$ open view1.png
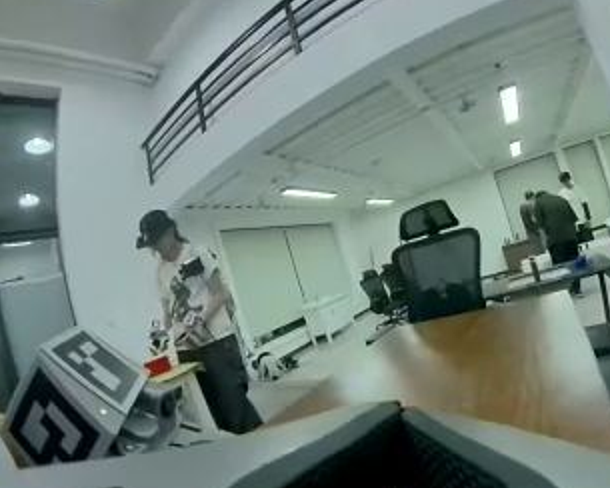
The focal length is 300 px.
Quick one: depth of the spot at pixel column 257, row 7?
~9.6 feet.
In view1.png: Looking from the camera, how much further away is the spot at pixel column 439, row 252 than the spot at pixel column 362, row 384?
~2.9 feet.
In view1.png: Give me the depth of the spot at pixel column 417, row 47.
~5.9 feet.
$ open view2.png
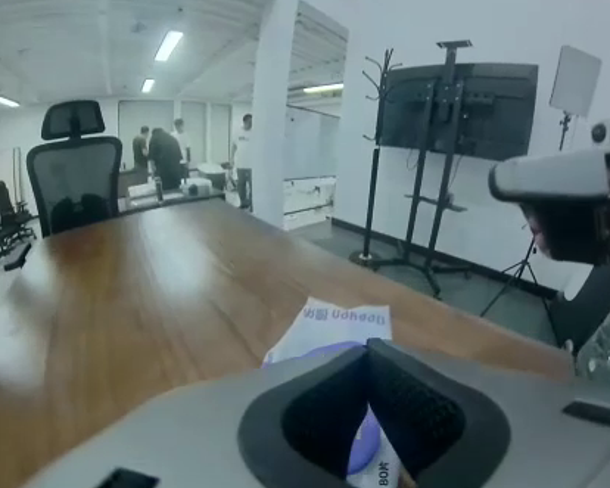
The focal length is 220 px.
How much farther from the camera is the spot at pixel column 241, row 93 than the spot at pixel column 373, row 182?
~10.2 feet.
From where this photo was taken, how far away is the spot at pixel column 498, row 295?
~3.6 feet.
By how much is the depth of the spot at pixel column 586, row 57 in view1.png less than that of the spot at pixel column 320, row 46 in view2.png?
2.6 feet.
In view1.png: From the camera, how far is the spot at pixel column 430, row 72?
~8.1 feet.
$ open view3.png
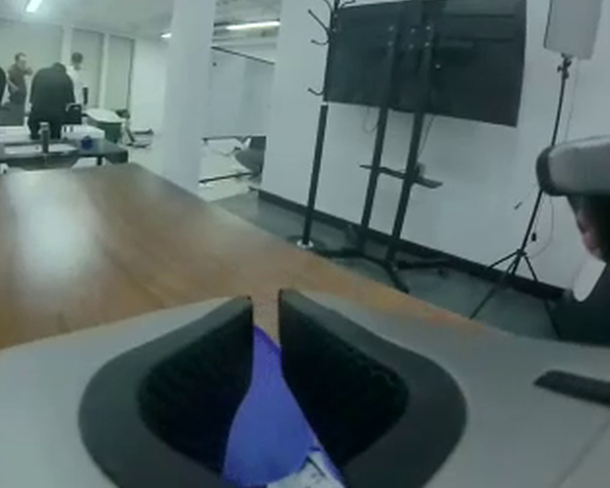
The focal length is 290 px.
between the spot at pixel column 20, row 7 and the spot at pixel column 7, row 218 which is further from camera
The spot at pixel column 20, row 7.
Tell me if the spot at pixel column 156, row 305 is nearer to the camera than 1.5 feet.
Yes.
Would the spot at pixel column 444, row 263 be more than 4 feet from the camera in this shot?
Yes.
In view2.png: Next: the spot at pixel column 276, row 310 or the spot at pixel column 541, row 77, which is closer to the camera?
The spot at pixel column 276, row 310.
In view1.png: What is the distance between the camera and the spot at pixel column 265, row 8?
~9.3 feet.
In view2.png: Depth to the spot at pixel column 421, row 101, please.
~4.4 feet.
